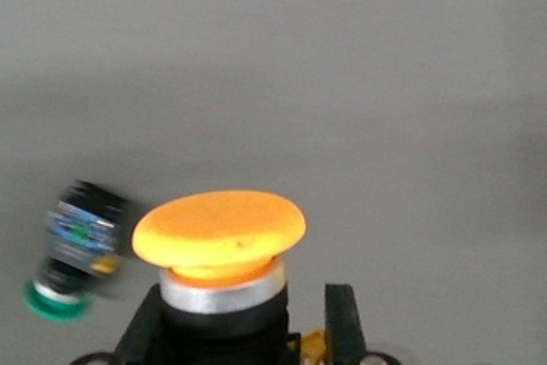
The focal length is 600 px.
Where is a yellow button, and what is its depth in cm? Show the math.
Location: (220, 237)
Edge pixels: (133, 238), (300, 238)
Apparent size = 300 - 133 = 167 px
True size ≈ 3.6 cm
Distance from the camera = focal length × true size / apparent size = 600 × 3.6 / 167 = 12.9 cm
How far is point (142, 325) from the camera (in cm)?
13.6
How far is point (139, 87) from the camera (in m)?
0.345
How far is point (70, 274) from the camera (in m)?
0.358
